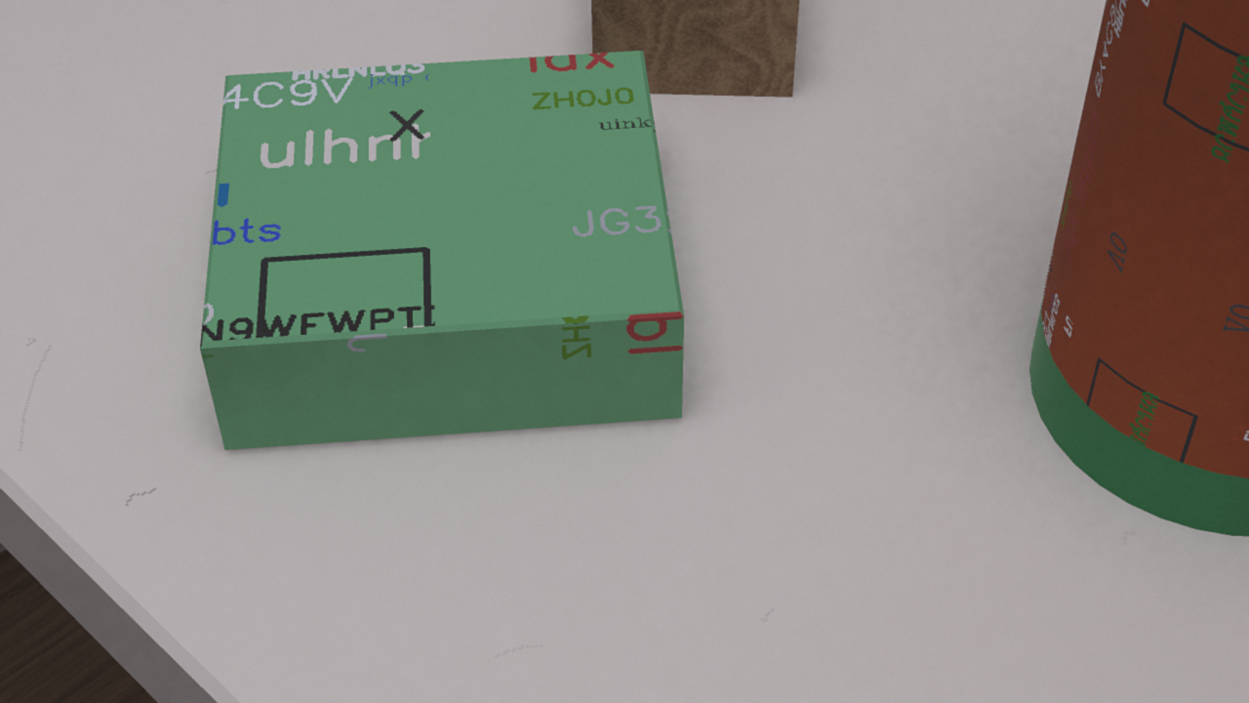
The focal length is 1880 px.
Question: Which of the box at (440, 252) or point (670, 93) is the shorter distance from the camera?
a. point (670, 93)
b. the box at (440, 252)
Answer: b. the box at (440, 252)

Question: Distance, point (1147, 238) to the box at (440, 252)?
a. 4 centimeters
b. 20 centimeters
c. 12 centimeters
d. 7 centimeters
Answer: c. 12 centimeters

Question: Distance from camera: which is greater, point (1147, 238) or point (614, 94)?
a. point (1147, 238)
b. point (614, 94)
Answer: b. point (614, 94)

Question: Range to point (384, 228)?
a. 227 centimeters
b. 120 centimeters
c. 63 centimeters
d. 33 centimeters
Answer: d. 33 centimeters

